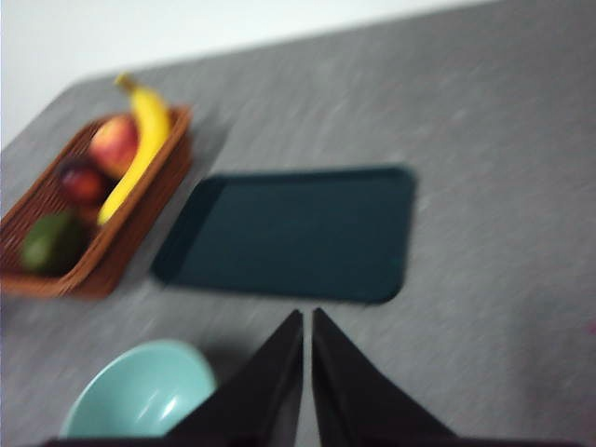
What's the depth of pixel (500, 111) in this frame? 0.445 meters
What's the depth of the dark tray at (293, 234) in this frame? 0.421 meters
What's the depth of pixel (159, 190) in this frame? 0.506 meters
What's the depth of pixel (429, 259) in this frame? 0.357 meters
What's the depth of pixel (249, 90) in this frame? 0.650 meters
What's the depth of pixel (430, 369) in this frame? 0.300 meters
